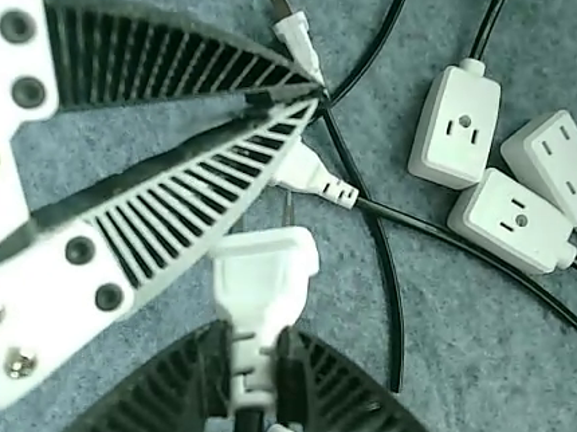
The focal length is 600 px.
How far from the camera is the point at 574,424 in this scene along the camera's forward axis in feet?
0.916

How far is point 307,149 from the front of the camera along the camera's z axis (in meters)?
0.257

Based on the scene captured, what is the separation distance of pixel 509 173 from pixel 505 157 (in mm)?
10

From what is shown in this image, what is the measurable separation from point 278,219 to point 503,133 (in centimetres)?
11.8

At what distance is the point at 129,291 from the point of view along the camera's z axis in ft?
0.370

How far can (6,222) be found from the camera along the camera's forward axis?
0.327ft

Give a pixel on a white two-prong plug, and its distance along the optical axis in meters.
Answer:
(265,279), 0.117 meters

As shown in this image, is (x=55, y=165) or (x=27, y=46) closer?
(x=27, y=46)

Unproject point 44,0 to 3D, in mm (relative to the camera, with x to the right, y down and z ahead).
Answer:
(-40, -35, 100)

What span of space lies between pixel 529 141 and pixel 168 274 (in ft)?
0.657

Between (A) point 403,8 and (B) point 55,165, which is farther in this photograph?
(A) point 403,8

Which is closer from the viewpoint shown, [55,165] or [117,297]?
[117,297]

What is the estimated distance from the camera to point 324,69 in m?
0.275

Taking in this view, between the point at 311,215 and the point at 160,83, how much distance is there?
0.154 metres

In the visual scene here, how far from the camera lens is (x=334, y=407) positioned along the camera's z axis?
98 millimetres

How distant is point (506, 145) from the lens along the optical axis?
0.912ft

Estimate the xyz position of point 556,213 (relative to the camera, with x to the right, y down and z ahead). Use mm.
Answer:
(119, -1, 268)

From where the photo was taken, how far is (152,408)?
0.094 metres
